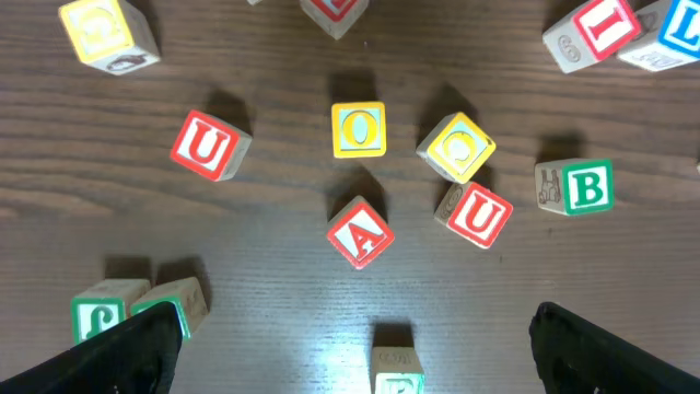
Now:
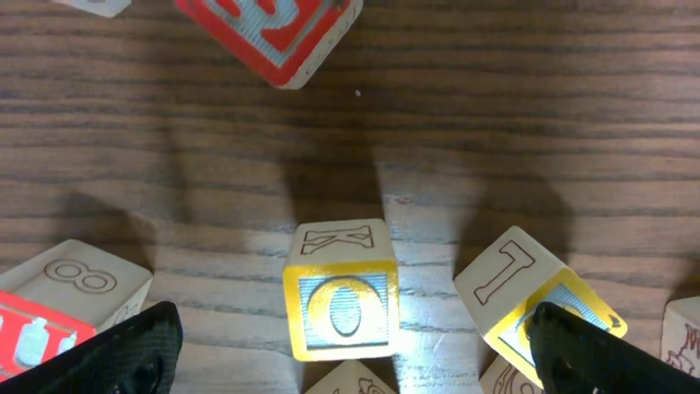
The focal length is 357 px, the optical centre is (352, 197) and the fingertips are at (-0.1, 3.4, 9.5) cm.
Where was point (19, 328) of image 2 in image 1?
[203, 133]
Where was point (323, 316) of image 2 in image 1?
[349, 132]
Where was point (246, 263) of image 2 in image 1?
[305, 133]
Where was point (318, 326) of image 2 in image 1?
[347, 138]
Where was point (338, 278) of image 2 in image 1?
[357, 111]
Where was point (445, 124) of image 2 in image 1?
[408, 60]
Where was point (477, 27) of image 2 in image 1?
[422, 15]
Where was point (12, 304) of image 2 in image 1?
[202, 119]
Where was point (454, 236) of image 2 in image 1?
[415, 121]
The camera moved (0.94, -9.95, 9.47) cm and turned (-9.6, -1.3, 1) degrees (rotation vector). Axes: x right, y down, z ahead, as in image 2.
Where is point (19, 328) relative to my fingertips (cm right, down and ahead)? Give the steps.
Same point in image 1: (203, 133)
Lens distortion: small
Corrected for the turn = (203, 133) rotated by (9.6, 1.3, -1) degrees = (204, 72)
Parallax in y = 72 - 328 = -256 px
Pixels from centre = 72 - 197 = -125 px
Depth = (focal length · move down - pixels from centre · move ahead) / parallax = (357 · (-9.95) - (-125) · 9.47) / (-256) = (-3552.15 - (-1183.75)) / (-256) = -2368.4 / (-256) = 9.3 cm
Right of the camera ≈ -8.8 cm
Down from the camera ≈ 3.5 cm
From the fingertips = (right, down, depth) - fingertips = (-8.8, 3.5, 9.3) - (-0.1, 3.4, 9.5) = (-8.7, 0.1, -0.2) cm
Is that point where the fingertips would close? no
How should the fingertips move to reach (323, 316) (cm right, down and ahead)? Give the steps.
Same point in image 1: (349, 132)
Lens distortion: small
Corrected for the turn = (349, 132) rotated by (9.6, 1.3, -1) degrees = (355, 68)
Parallax in y = 68 - 316 = -248 px
Pixels from centre = 68 - 197 = -129 px
Depth = (focal length · move down - pixels from centre · move ahead) / parallax = (357 · (-9.95) - (-129) · 9.47) / (-248) = (-3552.15 - (-1221.63)) / (-248) = -2330.52 / (-248) = 9.4 cm
Right of the camera = (x - centre x) · depth / focal length = (323 - 352) · 9.4 / 357 = -0.8 cm
Down from the camera = (y - centre y) · depth / focal length = (316 - 197) · 9.4 / 357 = 3.1 cm
From the fingertips = (right, down, depth) - fingertips = (-0.8, 3.1, 9.4) - (-0.1, 3.4, 9.5) = (-0.7, -0.3, -0.1) cm
Is that point where the fingertips would close? yes
